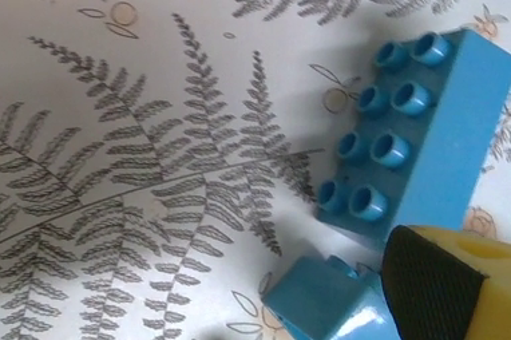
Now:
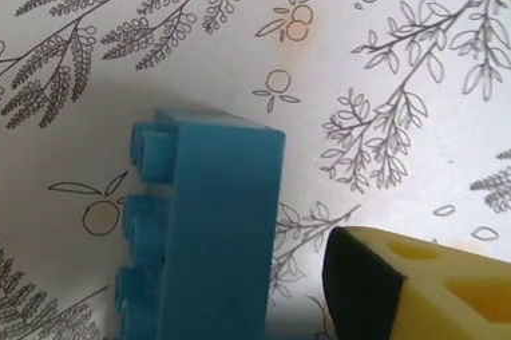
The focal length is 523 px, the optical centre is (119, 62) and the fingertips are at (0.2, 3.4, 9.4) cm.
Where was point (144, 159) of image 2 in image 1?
[431, 49]
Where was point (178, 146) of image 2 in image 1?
[463, 40]
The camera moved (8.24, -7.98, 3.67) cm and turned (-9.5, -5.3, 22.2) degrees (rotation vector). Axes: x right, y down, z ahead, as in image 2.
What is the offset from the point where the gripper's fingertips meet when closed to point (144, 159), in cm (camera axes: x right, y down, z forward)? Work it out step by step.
Same point in image 1: (431, 49)
Lens distortion: small
With the camera's turn undone = (431, 49) rotated by (9.5, 5.3, -22.2) degrees = (464, -181)
Parallax in y = -181 - 159 = -340 px
Pixels from centre = -181 - 62 = -243 px
Depth = (focal length * move down - pixels from centre * move ahead) / parallax = (523 * (-7.98) - (-243) * 3.67) / (-340) = (-4173.54 - (-891.81)) / (-340) = -3281.73 / (-340) = 9.7 cm
Right of the camera = (x - centre x) * depth / focal length = (144 - 119) * 9.7 / 523 = 0.5 cm
Down from the camera = (y - centre y) * depth / focal length = (159 - 62) * 9.7 / 523 = 1.8 cm
Offset = (right, down, depth) - fingertips = (0.5, 1.8, 9.7) - (0.2, 3.4, 9.4) = (0.3, -1.6, 0.3) cm
Between the fingers? maybe
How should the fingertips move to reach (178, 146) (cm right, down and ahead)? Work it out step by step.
Same point in image 1: (463, 40)
Lens distortion: small
With the camera's turn undone = (463, 40) rotated by (9.5, 5.3, -22.2) degrees = (497, -206)
Parallax in y = -206 - 146 = -352 px
Pixels from centre = -206 - 62 = -268 px
Depth = (focal length * move down - pixels from centre * move ahead) / parallax = (523 * (-7.98) - (-268) * 3.67) / (-352) = (-4173.54 - (-983.56)) / (-352) = -3189.98 / (-352) = 9.1 cm
Right of the camera = (x - centre x) * depth / focal length = (178 - 119) * 9.1 / 523 = 1.0 cm
Down from the camera = (y - centre y) * depth / focal length = (146 - 62) * 9.1 / 523 = 1.5 cm
Offset = (right, down, depth) - fingertips = (1.0, 1.5, 9.1) - (0.2, 3.4, 9.4) = (0.8, -1.9, -0.3) cm
Between the fingers? no
